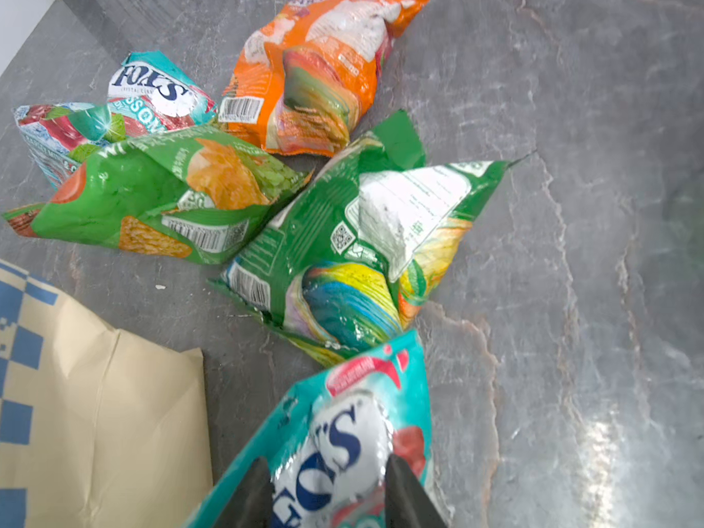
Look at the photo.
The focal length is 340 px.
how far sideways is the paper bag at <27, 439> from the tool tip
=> Roughly 0.095 metres left.
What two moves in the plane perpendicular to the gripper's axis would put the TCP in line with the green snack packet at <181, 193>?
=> It's 0.068 metres left and 0.047 metres up.
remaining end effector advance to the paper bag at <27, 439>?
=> That'd be 0.015 metres.
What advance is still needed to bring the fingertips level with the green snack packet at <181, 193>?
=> Still 0.101 metres.
